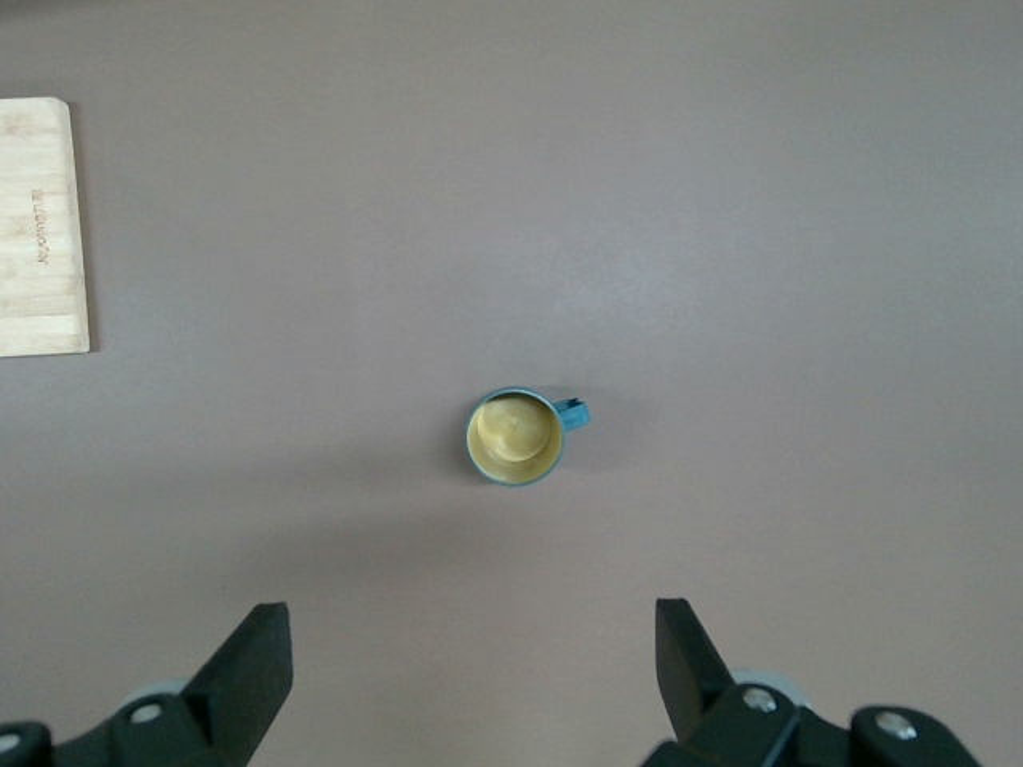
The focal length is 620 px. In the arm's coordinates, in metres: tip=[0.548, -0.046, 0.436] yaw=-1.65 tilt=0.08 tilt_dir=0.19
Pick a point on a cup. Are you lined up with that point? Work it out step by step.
Cup: at (517, 430)
Spot straight below the gripper: (509, 430)
Offset right in the image ≈ 0.007 m
Offset up in the image ≈ 0.000 m
Image right, in the arm's axes = (cos(yaw), sin(yaw)) = (cos(-1.65), sin(-1.65)) = (-0.079, -0.997)
Image up, in the arm's axes = (-sin(yaw), cos(yaw)) = (0.997, -0.079)
Move = offset right × image right + offset up × image up = 0.007 × (-0.079, -0.997) + 0.000 × (0.997, -0.079) = (-0.001, -0.007) m
Goal = tip + move = (0.548, -0.046) + (-0.001, -0.007) = (0.547, -0.053) m
Distance to move = √((-0.001)² + (-0.007)²) = 0.007 m
Lined up (within 0.02 m)? 0.007 < 0.02, so yes
